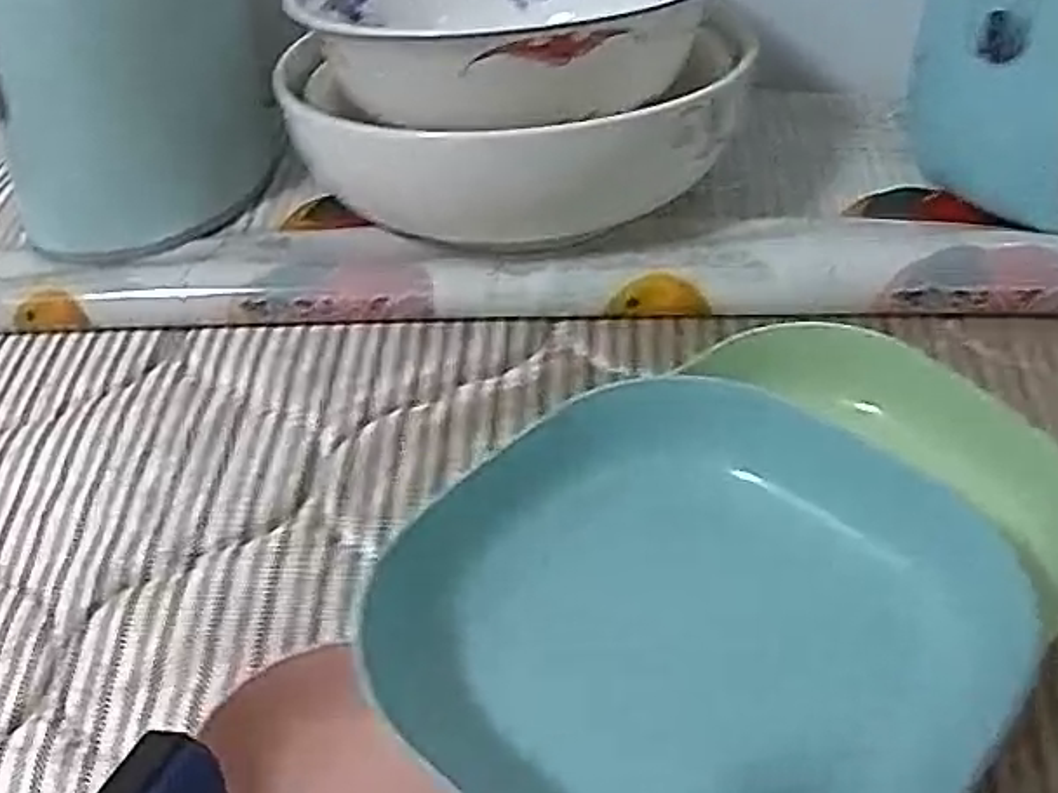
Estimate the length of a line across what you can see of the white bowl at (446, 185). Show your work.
Actual size ≈ 16.3 cm
Opposite edges: (300, 152), (736, 116)
Apparent size = √((736 - 300)² + (152 - 116)²) = 437 px
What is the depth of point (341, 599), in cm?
31.2
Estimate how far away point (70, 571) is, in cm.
31.4
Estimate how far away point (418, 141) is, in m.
0.342
